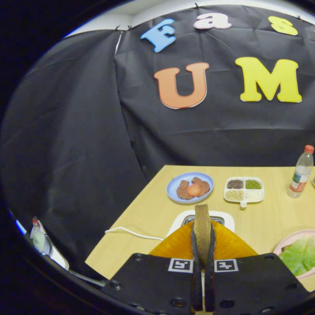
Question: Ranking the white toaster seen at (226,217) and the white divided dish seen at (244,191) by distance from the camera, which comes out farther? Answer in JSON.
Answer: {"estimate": "white divided dish"}

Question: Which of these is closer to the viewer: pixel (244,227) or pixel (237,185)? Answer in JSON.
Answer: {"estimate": "pixel (244,227)"}

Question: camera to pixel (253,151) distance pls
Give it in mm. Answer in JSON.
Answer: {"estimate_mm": 658}

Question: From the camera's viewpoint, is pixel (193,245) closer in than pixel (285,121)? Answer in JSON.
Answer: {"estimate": true}

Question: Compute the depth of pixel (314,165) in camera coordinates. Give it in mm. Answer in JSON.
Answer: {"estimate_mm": 460}

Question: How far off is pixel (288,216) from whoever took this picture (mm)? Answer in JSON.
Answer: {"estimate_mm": 260}

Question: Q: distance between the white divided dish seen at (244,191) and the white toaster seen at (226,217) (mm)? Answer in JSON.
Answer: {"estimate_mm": 305}

